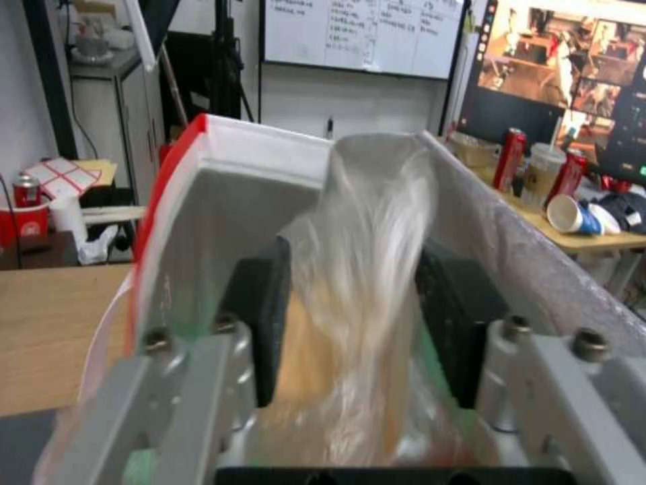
Q1. please estimate depth for point (x=83, y=320)
Answer in centimetres. Tell me briefly.
A1. Roughly 50.8 centimeters.

Q2. How far away from the viewer does point (x=303, y=62) sit? Answer in centimetres. Tell me briefly.
A2. Its depth is about 219.4 centimeters.

Q3. Need to know if point (x=90, y=237) is further from the camera than point (x=56, y=282). Answer yes or no.
A3. Yes.

Q4. For the log: distance between point (x=83, y=320) and point (x=309, y=120)? Answer in centimetres. Tell me briefly.
A4. It's about 225.6 centimeters.

